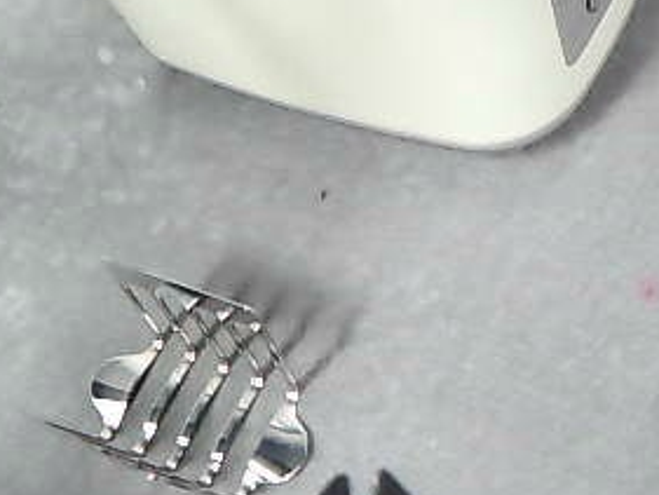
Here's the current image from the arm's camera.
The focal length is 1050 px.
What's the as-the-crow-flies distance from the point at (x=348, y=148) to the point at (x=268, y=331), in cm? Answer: I'd say 9.9 centimetres.
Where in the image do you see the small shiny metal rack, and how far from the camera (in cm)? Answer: (x=195, y=402), 47.3 centimetres
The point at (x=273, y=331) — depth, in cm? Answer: I'd estimate 47.6 centimetres.
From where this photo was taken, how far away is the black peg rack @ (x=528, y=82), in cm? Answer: This photo doesn't show any black peg rack.
